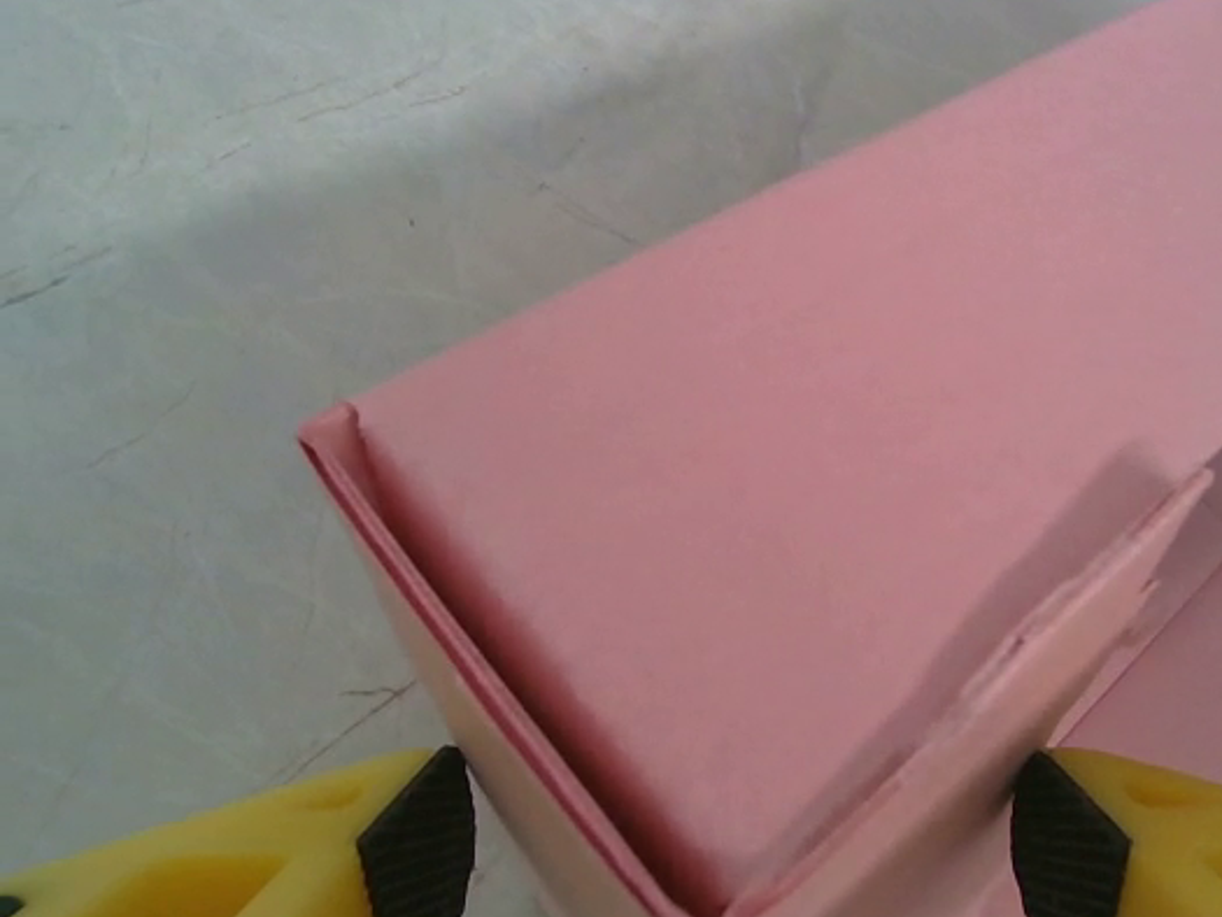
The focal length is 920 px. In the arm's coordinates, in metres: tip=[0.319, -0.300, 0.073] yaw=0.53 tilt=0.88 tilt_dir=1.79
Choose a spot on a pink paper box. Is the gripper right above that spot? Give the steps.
Pink paper box: at (752, 543)
Where the gripper would land: (739, 798)
Offset right in the image ≈ -0.012 m
Offset up in the image ≈ 0.017 m
Image right, in the arm's axes = (cos(yaw), sin(yaw)) = (cos(0.53), sin(0.53)) = (0.863, 0.506)
Image up, in the arm's axes = (-sin(yaw), cos(yaw)) = (-0.506, 0.863)
Move = offset right * image right + offset up * image up = -0.012 * (0.863, 0.506) + 0.017 * (-0.506, 0.863) = (-0.019, 0.009) m
Target = tip + move = (0.319, -0.300) + (-0.019, 0.009) = (0.300, -0.291) m
Distance to move = sqrt((-0.019)^2 + 0.009^2) = 0.021 m
Lined up (within 0.02 m)? 0.021 >= 0.02, so no
